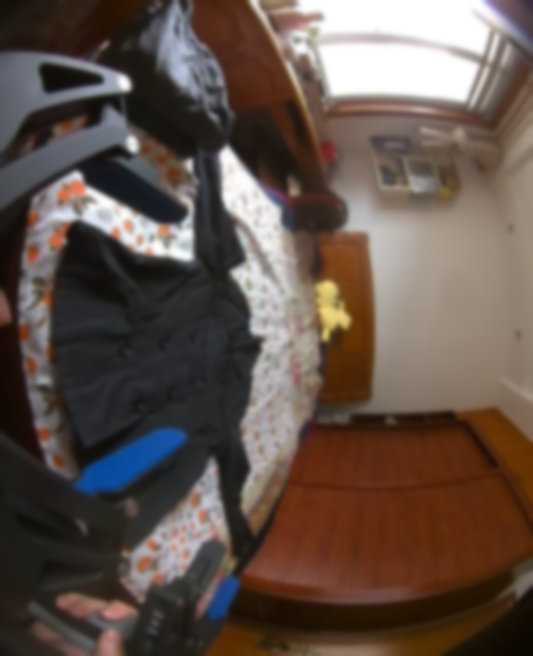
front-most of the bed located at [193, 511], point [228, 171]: the bed located at [193, 511]
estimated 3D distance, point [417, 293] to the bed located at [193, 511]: 88.5 inches
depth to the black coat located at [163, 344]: 17.6 inches
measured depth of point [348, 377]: 82.6 inches
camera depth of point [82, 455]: 9.8 inches
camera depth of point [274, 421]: 43.2 inches
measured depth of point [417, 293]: 74.9 inches
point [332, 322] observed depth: 75.0 inches
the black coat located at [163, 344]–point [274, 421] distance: 31.7 inches
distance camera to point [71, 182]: 9.3 inches
